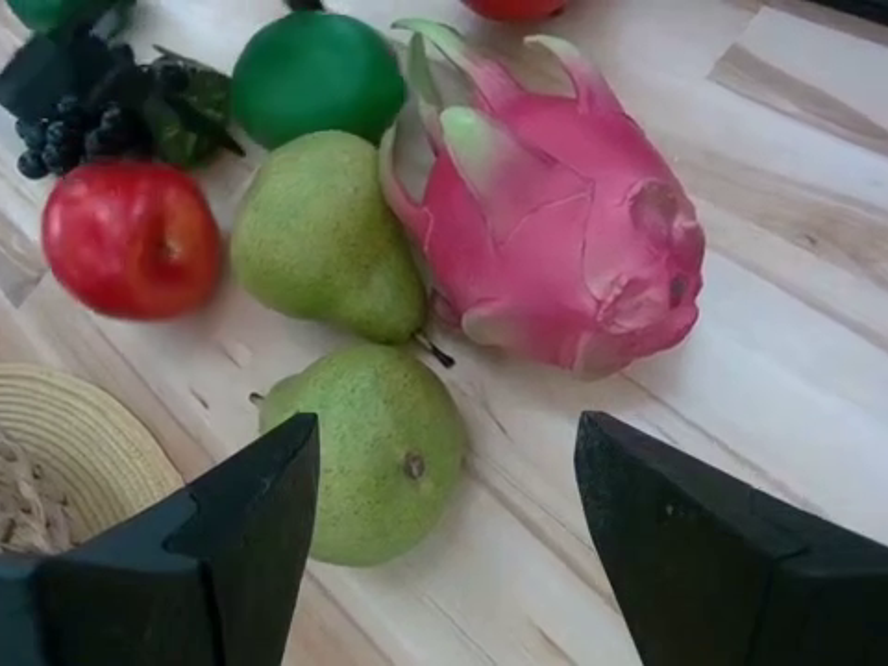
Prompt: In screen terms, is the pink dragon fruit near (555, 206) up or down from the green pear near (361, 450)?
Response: up

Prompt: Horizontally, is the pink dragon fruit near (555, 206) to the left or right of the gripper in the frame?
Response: right

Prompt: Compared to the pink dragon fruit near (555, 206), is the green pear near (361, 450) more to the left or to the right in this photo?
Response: left

